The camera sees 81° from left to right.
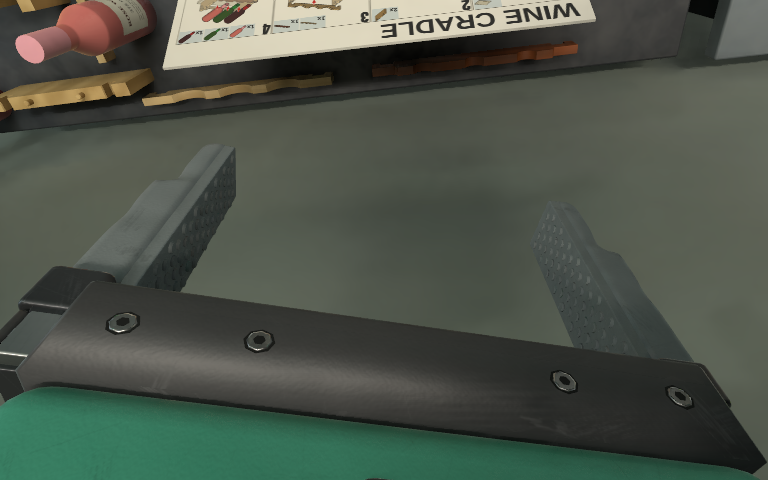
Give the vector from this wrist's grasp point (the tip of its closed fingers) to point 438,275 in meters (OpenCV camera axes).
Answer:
(0.043, 0.045, 0.212)

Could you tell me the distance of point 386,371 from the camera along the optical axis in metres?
0.071

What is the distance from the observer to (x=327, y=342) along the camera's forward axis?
7.3cm

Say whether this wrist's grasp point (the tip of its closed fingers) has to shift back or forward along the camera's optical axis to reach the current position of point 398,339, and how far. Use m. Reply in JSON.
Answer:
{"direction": "back", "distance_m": 0.087}

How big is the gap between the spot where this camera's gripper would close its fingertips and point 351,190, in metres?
0.360

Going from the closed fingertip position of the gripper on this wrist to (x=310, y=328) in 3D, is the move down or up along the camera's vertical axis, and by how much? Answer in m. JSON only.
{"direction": "down", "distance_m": 0.030}

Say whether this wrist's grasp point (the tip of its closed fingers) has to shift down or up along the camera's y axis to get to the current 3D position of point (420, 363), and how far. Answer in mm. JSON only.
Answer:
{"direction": "down", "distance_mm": 35}

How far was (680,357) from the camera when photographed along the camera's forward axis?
0.105m

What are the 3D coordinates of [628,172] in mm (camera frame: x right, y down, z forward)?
(259, -72, 479)

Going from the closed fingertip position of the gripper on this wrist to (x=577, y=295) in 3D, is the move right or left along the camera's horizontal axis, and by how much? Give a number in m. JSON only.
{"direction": "right", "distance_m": 0.054}

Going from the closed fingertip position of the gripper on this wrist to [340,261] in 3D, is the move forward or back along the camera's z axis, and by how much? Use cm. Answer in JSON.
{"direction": "forward", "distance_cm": 24.5}

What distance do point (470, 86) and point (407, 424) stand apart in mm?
792

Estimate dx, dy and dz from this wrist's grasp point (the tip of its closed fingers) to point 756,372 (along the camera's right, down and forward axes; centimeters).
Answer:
(21.8, 9.4, 10.5)

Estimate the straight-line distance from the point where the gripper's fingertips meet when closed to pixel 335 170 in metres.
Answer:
0.416

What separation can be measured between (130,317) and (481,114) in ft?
2.155

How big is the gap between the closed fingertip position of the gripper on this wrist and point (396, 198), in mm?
329

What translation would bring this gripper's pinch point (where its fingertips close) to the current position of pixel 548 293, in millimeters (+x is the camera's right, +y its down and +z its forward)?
(122, 56, 180)

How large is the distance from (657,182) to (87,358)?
0.511m

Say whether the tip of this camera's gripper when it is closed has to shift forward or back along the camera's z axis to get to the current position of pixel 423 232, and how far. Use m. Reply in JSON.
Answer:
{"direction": "forward", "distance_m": 0.267}

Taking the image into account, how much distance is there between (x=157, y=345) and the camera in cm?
6.7
